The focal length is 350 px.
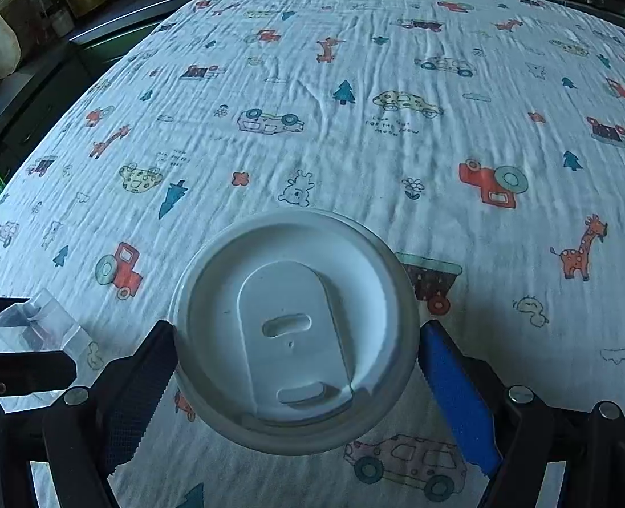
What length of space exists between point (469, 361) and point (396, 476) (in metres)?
0.076

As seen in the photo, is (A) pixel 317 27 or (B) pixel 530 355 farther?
(A) pixel 317 27

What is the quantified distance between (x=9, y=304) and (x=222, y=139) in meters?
0.192

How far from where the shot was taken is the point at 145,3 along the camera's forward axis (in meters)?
0.612

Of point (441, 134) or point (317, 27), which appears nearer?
point (441, 134)

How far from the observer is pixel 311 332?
0.109 m

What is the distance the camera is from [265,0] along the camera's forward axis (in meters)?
0.402

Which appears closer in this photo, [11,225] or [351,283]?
[351,283]

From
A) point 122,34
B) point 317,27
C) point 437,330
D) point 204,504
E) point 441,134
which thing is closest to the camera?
point 437,330

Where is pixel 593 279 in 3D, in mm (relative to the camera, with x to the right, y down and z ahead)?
(155, 17, 148)

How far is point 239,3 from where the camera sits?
412mm

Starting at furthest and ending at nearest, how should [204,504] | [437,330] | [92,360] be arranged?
[92,360], [204,504], [437,330]

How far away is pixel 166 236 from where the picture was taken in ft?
0.690

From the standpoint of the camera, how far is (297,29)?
0.326 m

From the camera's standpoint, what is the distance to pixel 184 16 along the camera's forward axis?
1.414 ft

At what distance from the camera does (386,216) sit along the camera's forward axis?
0.191 metres

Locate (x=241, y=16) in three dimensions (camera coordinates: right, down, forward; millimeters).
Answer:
(-91, -313, 380)

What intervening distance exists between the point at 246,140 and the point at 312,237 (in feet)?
0.490

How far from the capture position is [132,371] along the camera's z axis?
83 millimetres

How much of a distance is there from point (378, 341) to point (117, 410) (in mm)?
77

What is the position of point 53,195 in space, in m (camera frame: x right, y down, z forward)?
(-0.241, -0.051, 0.260)

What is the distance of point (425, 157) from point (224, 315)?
0.520 feet

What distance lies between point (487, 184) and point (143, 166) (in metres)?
0.249
